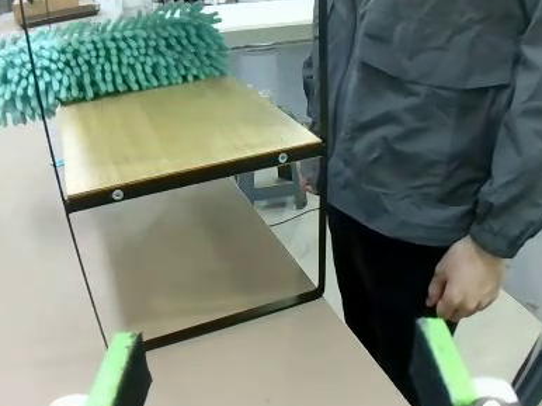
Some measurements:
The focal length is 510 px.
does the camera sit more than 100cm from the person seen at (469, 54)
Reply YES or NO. NO
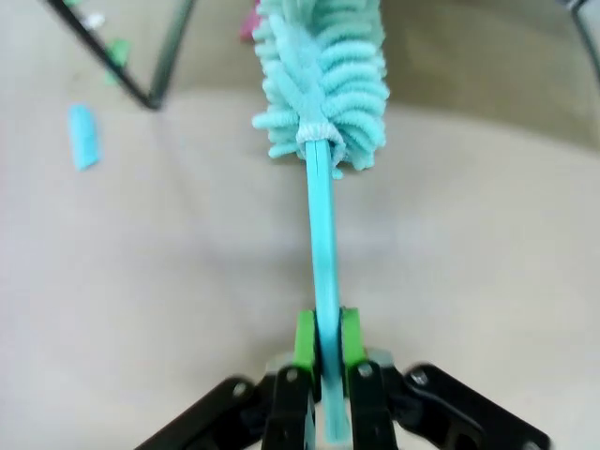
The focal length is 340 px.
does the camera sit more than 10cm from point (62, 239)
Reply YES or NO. YES
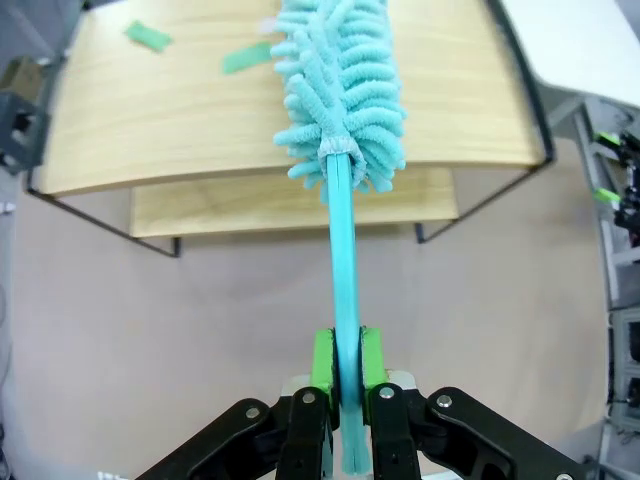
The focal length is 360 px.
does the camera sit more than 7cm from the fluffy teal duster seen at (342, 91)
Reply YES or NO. YES
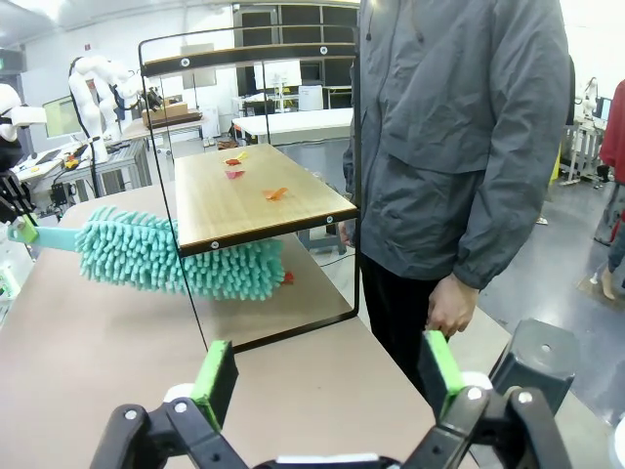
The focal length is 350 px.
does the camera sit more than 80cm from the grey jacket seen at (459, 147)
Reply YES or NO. NO
